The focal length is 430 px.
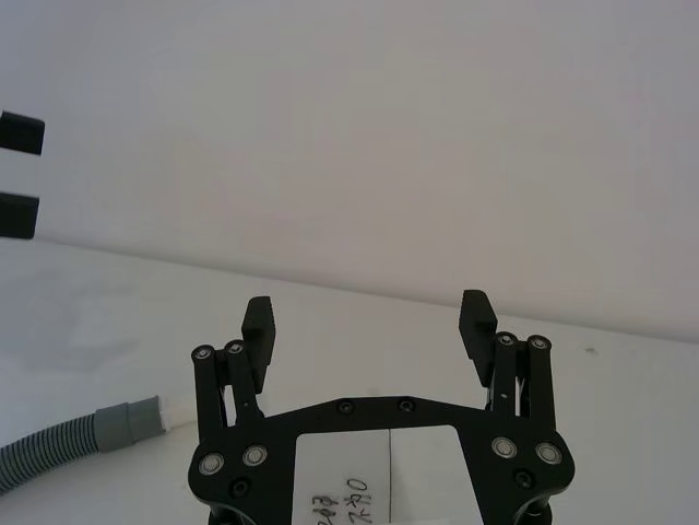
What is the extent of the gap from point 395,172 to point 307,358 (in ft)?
0.60

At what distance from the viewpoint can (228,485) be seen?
99mm

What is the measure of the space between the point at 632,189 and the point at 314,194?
0.926 feet

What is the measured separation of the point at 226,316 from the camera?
413 mm

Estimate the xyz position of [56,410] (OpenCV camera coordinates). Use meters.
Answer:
(-0.216, 0.109, 0.311)

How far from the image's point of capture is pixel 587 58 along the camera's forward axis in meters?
0.32

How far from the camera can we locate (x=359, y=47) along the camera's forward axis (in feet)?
1.13

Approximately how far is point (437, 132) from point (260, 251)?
0.734ft

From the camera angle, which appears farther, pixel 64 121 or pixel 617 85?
pixel 64 121

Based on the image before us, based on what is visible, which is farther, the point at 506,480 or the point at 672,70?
the point at 672,70

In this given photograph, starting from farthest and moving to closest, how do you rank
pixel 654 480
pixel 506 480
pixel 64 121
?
pixel 64 121
pixel 654 480
pixel 506 480

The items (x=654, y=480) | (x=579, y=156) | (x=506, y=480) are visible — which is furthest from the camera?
(x=579, y=156)

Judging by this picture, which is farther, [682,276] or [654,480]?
[682,276]

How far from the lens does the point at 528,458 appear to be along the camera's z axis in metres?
0.10

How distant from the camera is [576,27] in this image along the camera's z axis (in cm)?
31.1

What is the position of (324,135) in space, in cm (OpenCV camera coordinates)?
(-2.4, -11.6, 39.0)

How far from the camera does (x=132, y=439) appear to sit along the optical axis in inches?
11.21

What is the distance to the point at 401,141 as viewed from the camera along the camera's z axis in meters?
0.38

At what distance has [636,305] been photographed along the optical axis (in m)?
0.41

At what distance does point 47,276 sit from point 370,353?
1.144 feet

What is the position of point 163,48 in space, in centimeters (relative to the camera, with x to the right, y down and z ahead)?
(-16.7, -19.0, 37.7)

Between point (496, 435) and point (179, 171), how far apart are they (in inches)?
16.41

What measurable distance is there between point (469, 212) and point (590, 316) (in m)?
0.17
